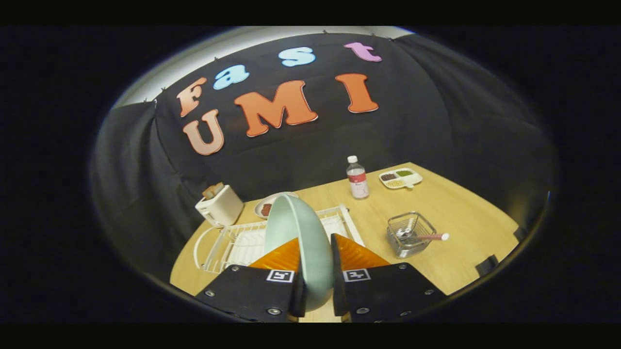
Identify whichever of the white toaster at (220, 206) and the spot at (230, 164) lies farther from the camera.

The spot at (230, 164)

Judging from the image, how far is the white toaster at (220, 206) from the divided snack tray at (400, 178)?

73.1 centimetres

please estimate depth for the divided snack tray at (400, 178)

57.5 centimetres

Which is farther out, the red label at (358, 178) or the spot at (320, 150)?

The spot at (320, 150)

